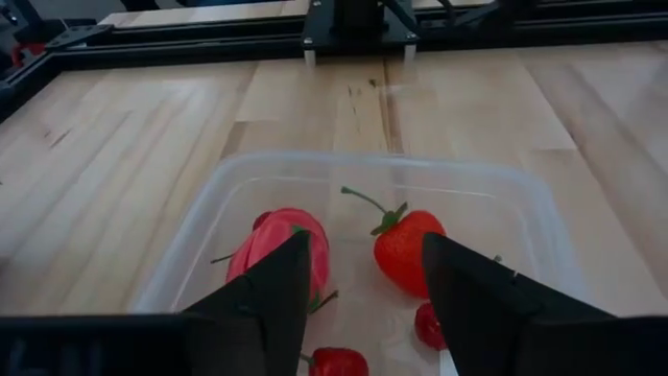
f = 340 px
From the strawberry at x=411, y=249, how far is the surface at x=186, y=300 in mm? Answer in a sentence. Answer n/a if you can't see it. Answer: The strawberry at x=411, y=249 and the surface at x=186, y=300 are 130 mm apart.
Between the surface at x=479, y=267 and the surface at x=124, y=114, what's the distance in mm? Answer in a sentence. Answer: The Euclidean distance from the surface at x=479, y=267 to the surface at x=124, y=114 measures 365 mm.
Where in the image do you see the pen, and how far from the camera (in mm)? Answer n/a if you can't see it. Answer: n/a
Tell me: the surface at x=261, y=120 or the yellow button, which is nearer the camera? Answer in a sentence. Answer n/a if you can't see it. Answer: n/a
